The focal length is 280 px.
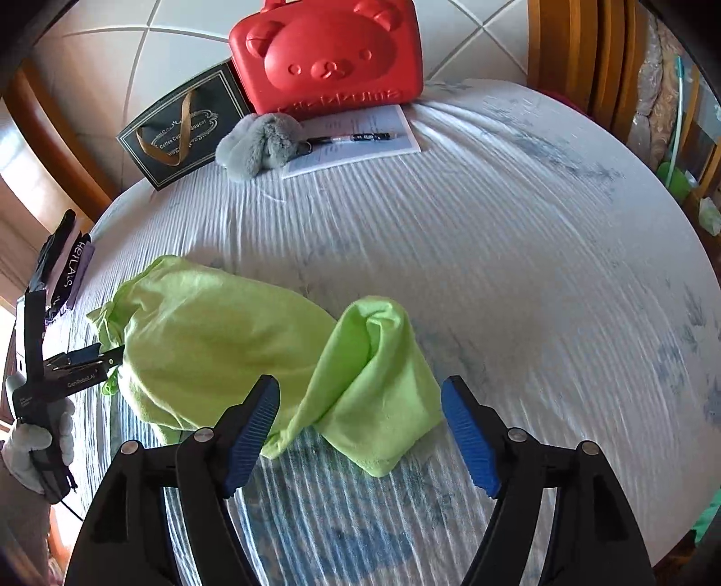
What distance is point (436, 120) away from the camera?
34.7 cm

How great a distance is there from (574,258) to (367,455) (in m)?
0.247

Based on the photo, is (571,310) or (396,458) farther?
(571,310)

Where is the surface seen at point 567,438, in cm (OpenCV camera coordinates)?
(15.2, 9.6, 14.1)

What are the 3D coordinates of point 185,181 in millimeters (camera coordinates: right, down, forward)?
(-347, -249, 438)

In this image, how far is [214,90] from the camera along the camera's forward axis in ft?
1.036

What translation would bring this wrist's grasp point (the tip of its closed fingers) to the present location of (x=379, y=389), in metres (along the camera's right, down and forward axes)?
(0.011, 0.011, 0.023)

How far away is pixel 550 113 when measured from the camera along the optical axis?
334 millimetres

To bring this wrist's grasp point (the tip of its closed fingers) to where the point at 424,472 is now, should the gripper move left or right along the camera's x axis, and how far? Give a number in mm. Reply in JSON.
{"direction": "right", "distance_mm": 43}

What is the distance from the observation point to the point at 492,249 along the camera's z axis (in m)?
0.225

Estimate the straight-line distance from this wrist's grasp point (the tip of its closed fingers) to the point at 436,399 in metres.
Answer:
0.053

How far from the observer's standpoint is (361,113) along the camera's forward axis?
0.379 metres

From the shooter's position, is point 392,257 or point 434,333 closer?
point 434,333

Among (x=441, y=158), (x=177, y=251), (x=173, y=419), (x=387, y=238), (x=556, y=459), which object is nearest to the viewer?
(x=556, y=459)

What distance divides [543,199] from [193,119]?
561 mm

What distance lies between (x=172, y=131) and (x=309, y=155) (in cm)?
30.1

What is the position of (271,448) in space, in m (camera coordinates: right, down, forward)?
(-0.058, 0.096, 0.162)

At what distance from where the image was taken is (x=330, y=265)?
0.828 feet

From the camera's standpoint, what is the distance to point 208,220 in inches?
13.38

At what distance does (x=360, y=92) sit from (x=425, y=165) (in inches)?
7.66

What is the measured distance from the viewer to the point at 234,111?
0.365 meters

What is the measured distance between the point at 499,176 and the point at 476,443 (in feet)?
0.986

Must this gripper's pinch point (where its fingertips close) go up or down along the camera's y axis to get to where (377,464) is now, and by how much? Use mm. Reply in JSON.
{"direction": "down", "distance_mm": 63}

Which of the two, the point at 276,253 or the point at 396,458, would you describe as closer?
the point at 396,458

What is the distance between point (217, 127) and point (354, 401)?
0.514 m

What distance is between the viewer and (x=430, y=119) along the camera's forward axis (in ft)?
1.149

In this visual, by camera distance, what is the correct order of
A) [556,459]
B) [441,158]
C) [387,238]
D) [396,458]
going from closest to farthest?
[556,459] → [396,458] → [387,238] → [441,158]
